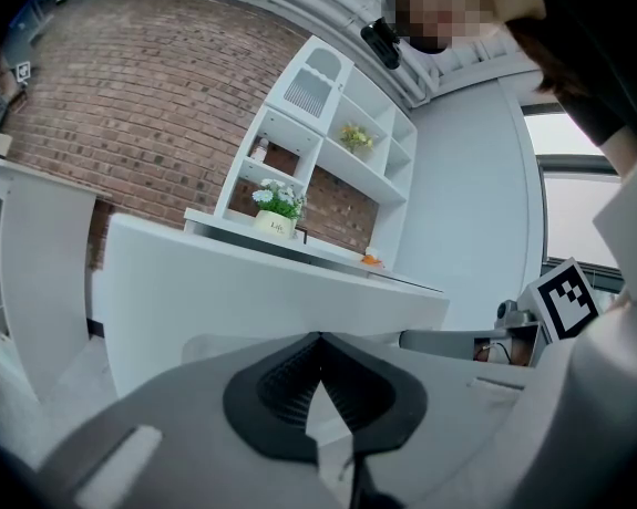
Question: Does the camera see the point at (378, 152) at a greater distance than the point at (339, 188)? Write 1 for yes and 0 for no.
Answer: 0

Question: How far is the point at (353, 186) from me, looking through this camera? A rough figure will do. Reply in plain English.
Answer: Estimated at 1074 millimeters.

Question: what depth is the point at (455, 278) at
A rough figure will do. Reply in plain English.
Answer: About 970 millimeters from the camera.

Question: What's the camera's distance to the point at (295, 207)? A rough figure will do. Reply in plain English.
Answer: The camera is 527 millimeters from the point at (295, 207).

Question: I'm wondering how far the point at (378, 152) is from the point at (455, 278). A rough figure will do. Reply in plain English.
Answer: Somewhere around 999 millimeters.

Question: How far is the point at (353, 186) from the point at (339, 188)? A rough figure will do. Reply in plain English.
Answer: That's roughly 102 millimeters.

